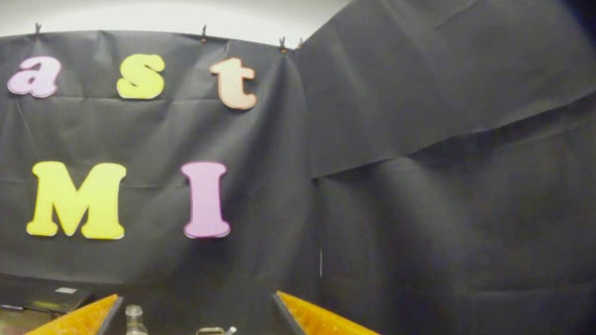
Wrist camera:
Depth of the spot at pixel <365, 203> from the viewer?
95.0 cm
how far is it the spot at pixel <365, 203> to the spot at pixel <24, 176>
118.7 cm
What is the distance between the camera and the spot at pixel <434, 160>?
74.7 cm
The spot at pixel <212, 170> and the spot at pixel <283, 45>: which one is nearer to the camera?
The spot at pixel <212, 170>
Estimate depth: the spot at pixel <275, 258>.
103.2 cm
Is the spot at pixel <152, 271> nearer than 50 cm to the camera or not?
No
